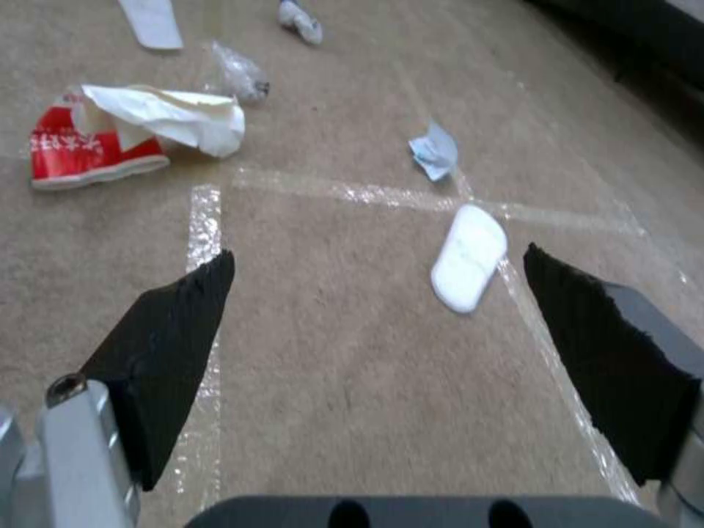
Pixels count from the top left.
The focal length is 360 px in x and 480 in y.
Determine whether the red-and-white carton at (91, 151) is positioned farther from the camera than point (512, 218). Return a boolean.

False

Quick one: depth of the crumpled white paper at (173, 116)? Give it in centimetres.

It's roughly 52.6 centimetres from the lens.

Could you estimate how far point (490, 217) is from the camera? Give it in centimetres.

Maybe 76.6 centimetres.

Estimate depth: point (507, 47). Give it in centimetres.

Estimated at 170.4 centimetres.

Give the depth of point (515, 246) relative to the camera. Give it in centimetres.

It's about 74.2 centimetres away.

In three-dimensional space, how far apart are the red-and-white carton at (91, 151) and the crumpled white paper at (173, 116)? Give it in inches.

About 4.4 inches, straight-line.

